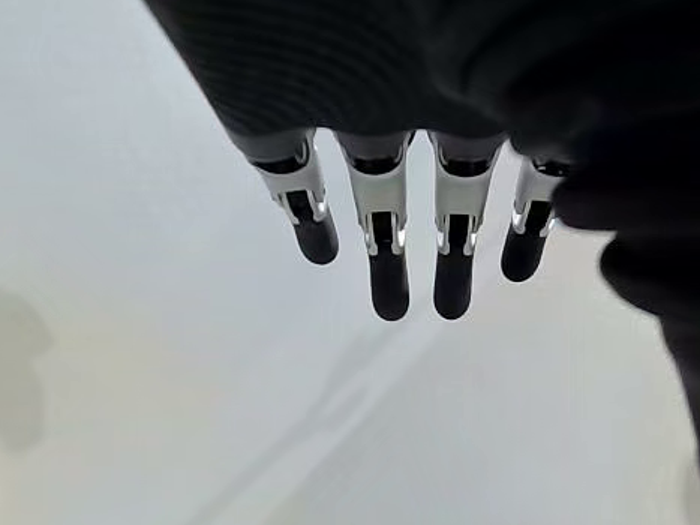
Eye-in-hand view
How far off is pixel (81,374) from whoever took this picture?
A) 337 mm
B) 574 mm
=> A
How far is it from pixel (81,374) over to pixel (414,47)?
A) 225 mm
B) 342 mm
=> B
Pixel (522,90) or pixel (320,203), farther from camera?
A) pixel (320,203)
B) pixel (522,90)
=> A
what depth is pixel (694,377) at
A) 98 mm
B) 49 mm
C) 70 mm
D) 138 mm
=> C
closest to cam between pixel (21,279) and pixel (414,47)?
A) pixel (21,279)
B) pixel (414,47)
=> B
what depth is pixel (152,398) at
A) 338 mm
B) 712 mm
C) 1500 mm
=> A
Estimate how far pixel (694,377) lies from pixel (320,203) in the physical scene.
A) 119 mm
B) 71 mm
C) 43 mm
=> A
